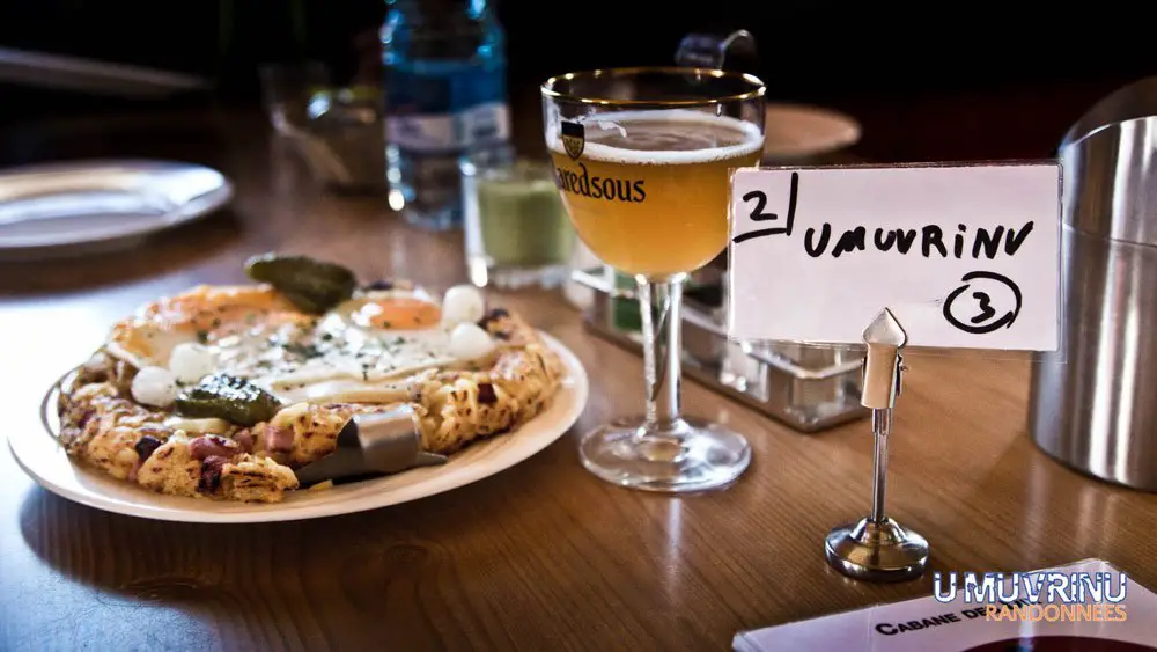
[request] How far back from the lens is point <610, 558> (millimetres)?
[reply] ~700 mm.
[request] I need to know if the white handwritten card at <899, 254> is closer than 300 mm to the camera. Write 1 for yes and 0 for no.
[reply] 0
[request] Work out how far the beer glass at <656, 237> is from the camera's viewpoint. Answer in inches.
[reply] ~29.1 in.
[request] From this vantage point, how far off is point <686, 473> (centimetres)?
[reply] ~76.0 cm.
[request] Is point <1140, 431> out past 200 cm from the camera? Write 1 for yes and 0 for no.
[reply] 0
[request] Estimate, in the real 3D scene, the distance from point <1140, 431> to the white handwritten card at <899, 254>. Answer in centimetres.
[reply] ~13.7 cm.
